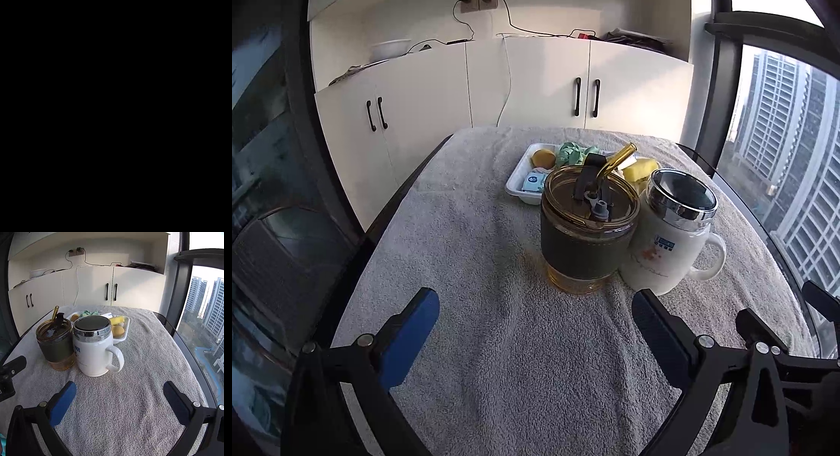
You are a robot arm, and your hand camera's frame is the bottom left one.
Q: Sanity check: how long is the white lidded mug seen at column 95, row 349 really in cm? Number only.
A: 13.6
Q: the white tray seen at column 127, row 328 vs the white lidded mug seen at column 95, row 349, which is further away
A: white tray
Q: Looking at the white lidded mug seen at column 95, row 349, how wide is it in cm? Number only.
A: 7.9
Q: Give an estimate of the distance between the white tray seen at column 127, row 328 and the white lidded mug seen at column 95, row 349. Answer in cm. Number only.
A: 21.1
